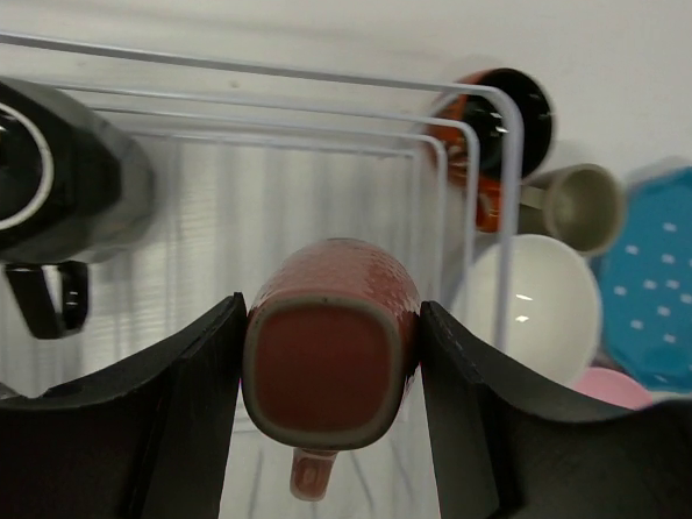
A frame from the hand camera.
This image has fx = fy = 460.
depth of the rack at (512, 171) = 9 inches
the black mug at (52, 194)-the point at (144, 37) closer to camera = The black mug at (52, 194)
the point at (333, 92) depth estimate = 13 inches
the point at (532, 307) distance from viewpoint = 14 inches
